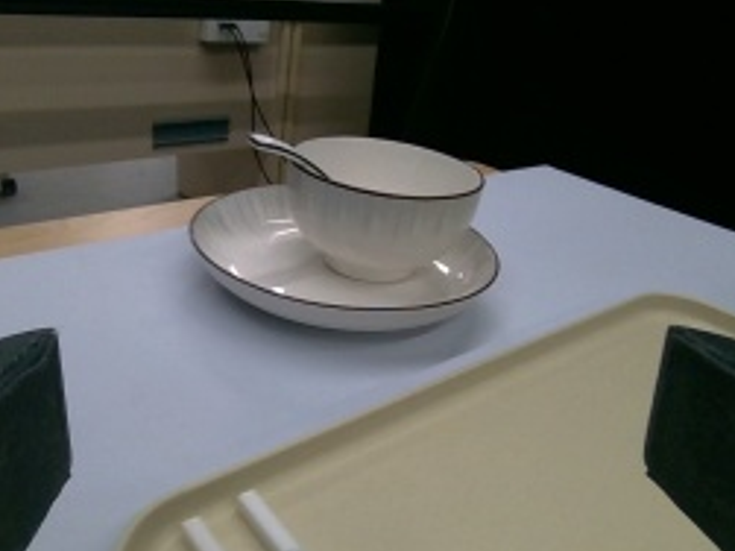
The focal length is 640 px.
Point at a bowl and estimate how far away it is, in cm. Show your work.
Pixel: (385, 215)
Endpoints: (291, 193), (466, 228)
Span in the image = √((466 − 291)² + (228 − 193)²) = 178 px
Real span ≈ 9.8 cm
Distance = focal length × real span / span in the image = 640 × 9.8 / 178 = 35.2 cm
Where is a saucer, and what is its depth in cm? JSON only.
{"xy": [262, 262], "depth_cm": 38.4}
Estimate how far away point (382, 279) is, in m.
0.372
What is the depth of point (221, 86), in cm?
149.1
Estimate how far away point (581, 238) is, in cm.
49.3
